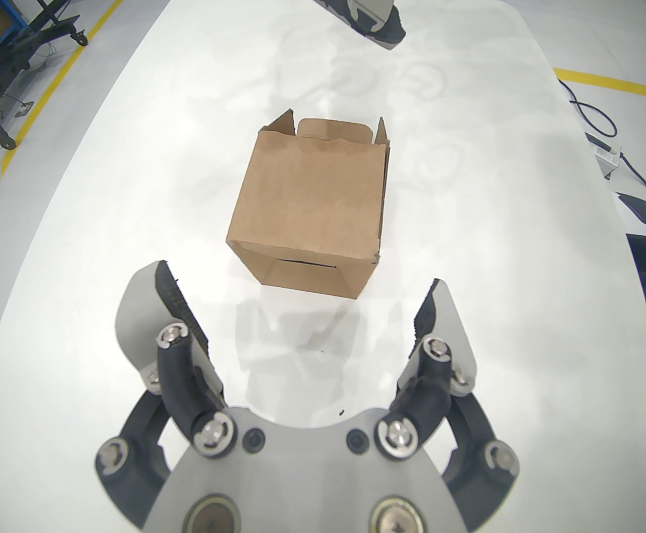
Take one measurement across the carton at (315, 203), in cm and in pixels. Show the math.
True size ≈ 8.0 cm
Opposite edges: (239, 195), (382, 210)
Size in the image = √((382 - 239)² + (210 - 195)²) = 144 px
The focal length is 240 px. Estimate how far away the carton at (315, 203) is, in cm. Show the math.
Distance from the camera = focal length × true size / size in the image = 240 × 8.0 / 144 = 13.3 cm
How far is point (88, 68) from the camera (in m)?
1.389
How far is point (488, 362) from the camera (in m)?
0.176
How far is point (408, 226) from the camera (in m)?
0.216
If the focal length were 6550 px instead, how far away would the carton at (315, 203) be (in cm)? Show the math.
Distance from the camera = focal length × true size / size in the image = 6550 × 8.0 / 144 = 363.9 cm
